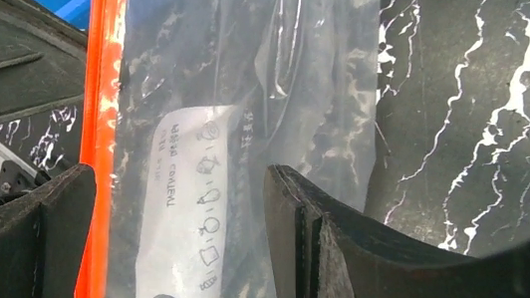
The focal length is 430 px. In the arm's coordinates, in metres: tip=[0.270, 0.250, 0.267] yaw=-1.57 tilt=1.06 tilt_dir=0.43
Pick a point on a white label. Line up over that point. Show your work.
White label: pixel (190, 123)
Spot straight below the gripper: (367, 152)
Gap right in the image ~ -0.033 m
Gap up in the image ~ 0.020 m
Image right, in the arm's axes = (cos(yaw), sin(yaw)) = (cos(-1.57), sin(-1.57)) = (0.001, -1.000)
Image up, in the arm's axes = (-sin(yaw), cos(yaw)) = (1.000, 0.001)
Move = gap right * image right + gap up * image up = -0.033 * (0.001, -1.000) + 0.020 * (1.000, 0.001) = (0.020, 0.033) m
Target = tip + move = (0.270, 0.250) + (0.020, 0.033) = (0.290, 0.283) m
Length of the move = sqrt(0.020**2 + 0.033**2) = 0.039 m
Already lined up (within 0.02 m)? 0.039 >= 0.02, so no
